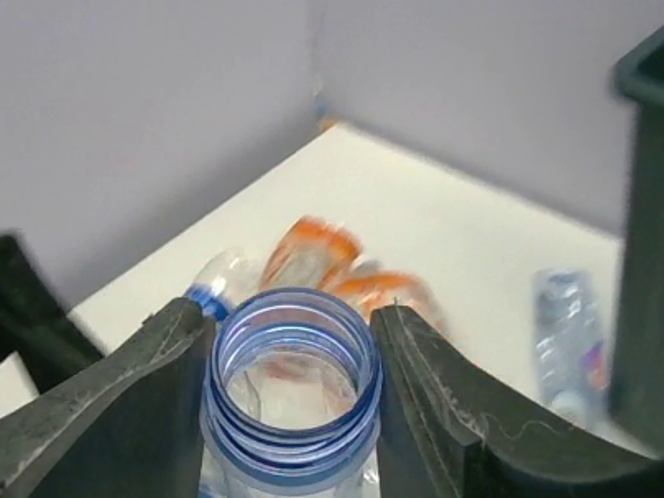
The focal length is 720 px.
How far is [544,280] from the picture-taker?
0.729 meters

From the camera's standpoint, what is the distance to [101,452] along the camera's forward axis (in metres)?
0.072

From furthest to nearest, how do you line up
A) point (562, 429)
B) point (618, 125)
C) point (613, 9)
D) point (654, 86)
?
point (618, 125)
point (613, 9)
point (654, 86)
point (562, 429)

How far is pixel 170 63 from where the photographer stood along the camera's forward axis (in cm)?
81.8

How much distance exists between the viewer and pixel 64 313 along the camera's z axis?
0.289 meters

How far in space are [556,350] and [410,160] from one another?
1.148ft

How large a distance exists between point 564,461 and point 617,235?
790 millimetres

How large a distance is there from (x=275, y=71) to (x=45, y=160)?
335 mm

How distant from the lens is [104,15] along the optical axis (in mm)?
732

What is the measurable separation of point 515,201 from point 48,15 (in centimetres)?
54.7

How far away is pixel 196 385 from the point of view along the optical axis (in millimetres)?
123

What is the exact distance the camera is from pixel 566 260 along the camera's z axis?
30.10 inches

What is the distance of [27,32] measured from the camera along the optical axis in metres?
0.680

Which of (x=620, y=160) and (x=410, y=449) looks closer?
(x=410, y=449)

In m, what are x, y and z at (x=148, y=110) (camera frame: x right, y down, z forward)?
(-0.215, -0.161, 0.823)

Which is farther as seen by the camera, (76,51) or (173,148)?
(173,148)

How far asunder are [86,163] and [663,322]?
0.602m

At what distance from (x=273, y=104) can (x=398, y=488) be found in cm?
89.9

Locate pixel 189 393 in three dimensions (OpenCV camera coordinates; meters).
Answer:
(-0.024, 0.024, 0.119)

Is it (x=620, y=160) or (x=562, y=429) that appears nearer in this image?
(x=562, y=429)

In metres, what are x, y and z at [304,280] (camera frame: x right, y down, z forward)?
(-0.029, 0.032, 0.736)

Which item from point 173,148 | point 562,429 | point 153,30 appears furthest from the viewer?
point 173,148

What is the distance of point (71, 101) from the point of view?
0.746 metres
